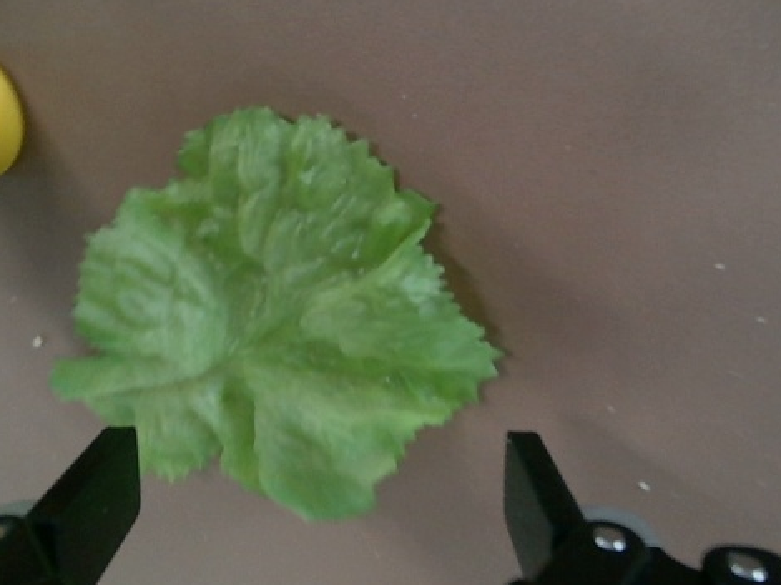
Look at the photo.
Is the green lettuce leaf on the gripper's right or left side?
left
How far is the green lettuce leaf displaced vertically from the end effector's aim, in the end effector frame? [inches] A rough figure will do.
up by 1
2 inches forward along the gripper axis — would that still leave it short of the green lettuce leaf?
No.
